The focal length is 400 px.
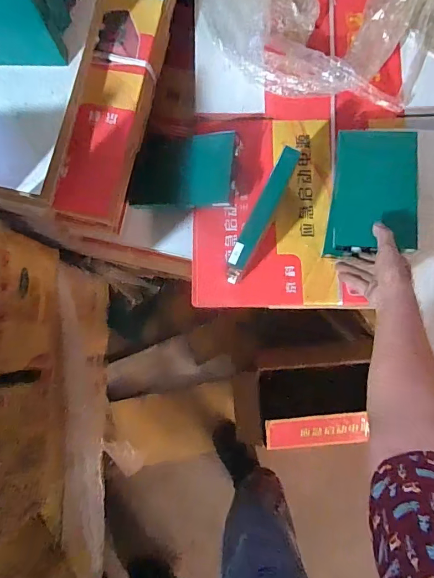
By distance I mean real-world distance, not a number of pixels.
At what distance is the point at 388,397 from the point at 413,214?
1.158 feet

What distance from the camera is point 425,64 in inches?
30.61

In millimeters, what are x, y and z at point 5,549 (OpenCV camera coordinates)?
(-411, 506, 778)

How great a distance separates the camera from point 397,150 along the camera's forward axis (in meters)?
0.68

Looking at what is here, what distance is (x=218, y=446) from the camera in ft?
4.19

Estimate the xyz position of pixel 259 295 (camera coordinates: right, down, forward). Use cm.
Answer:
(8.0, 1.2, 73.7)

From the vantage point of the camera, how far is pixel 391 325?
20.48 inches

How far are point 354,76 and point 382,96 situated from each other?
90mm

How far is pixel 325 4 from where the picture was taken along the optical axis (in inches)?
31.19

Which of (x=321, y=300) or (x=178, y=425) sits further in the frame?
(x=178, y=425)

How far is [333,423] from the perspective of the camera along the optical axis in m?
1.01

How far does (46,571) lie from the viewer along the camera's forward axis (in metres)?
0.85

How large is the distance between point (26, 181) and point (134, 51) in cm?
30.9

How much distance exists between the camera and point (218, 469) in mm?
1267

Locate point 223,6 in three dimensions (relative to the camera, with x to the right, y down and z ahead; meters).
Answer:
(0.013, -0.545, 0.760)

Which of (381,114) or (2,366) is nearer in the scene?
(2,366)

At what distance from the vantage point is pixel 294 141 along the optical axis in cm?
76.9

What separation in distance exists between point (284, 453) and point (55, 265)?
0.90 meters

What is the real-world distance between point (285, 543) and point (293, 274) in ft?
1.51

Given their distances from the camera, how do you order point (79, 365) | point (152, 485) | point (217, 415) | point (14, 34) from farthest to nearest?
point (152, 485) > point (217, 415) > point (79, 365) > point (14, 34)

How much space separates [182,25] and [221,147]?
12.33 inches

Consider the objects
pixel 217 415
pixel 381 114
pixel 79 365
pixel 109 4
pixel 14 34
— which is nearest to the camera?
pixel 14 34

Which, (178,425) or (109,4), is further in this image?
(178,425)
